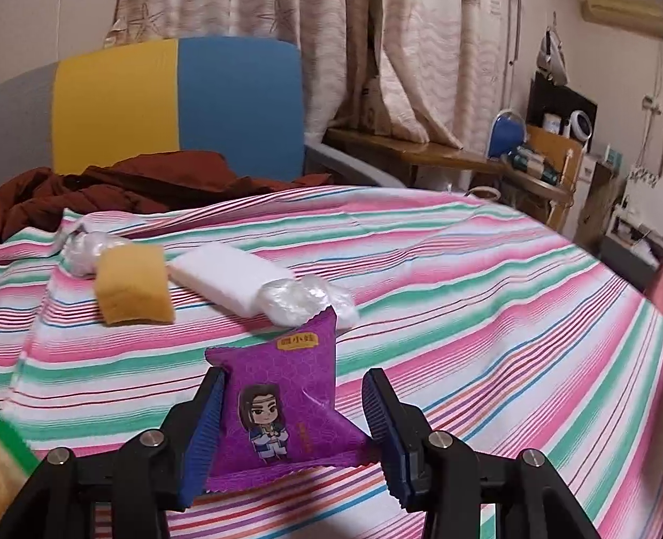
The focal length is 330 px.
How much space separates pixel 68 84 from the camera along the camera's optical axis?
58.7 cm

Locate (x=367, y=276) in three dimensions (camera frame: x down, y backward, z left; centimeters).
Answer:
(0.7, -30.3, -3.3)

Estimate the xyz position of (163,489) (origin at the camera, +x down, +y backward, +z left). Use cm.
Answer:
(5.0, -5.5, 3.7)

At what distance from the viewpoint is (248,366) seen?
106 mm

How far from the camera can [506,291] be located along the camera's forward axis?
12.29 inches

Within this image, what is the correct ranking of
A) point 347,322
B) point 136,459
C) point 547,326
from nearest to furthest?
point 136,459
point 347,322
point 547,326

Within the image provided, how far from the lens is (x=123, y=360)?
0.174 m

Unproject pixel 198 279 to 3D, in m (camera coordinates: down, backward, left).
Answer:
(0.007, -0.241, 0.103)

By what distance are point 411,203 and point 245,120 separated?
0.603 meters

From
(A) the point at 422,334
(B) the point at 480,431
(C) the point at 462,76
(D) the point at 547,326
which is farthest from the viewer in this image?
(C) the point at 462,76

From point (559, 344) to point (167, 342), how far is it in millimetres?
326

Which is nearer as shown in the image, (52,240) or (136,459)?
(136,459)

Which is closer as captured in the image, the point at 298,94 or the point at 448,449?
the point at 448,449

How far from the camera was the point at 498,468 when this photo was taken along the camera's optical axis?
0.226 ft

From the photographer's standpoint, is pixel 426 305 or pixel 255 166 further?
pixel 255 166

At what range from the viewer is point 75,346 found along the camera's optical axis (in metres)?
0.171

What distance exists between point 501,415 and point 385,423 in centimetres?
13.0

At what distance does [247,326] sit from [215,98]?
81.3cm

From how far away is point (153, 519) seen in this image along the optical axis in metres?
0.044

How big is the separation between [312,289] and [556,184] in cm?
169.0

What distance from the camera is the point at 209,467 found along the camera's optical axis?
8.0 centimetres

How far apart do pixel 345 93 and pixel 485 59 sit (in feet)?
2.584

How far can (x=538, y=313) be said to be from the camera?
284 mm
